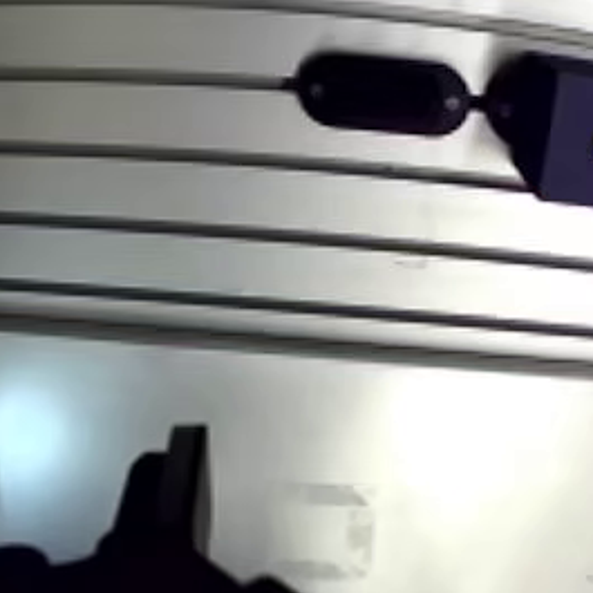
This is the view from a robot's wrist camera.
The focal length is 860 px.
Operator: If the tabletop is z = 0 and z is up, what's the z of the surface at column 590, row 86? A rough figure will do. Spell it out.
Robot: seventy-two millimetres
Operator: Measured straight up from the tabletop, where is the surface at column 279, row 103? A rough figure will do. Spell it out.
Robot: zero millimetres
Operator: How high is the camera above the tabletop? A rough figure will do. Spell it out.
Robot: five hundred twenty-six millimetres
